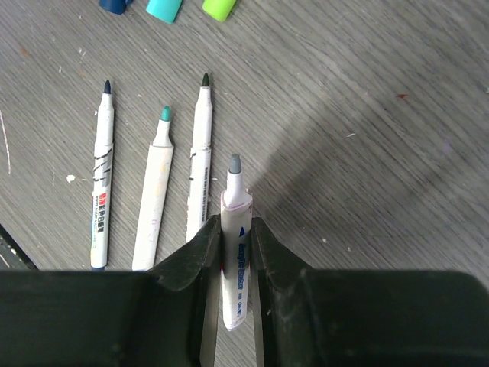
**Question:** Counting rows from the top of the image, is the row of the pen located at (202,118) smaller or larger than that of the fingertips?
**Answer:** smaller

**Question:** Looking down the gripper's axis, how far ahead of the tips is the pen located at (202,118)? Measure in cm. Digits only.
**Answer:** 3.4

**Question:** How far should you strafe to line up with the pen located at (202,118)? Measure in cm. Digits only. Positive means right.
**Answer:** -1.6

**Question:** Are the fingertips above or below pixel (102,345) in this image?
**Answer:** above

